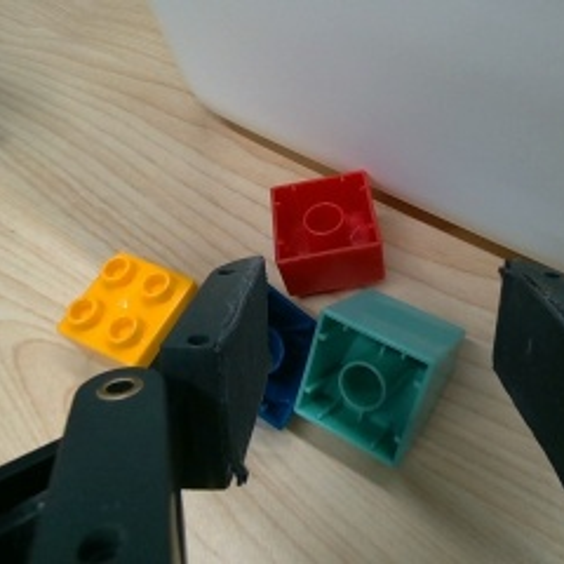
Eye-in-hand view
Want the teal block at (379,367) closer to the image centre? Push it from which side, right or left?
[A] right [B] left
[A] right
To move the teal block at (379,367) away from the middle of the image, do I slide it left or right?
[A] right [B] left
[A] right
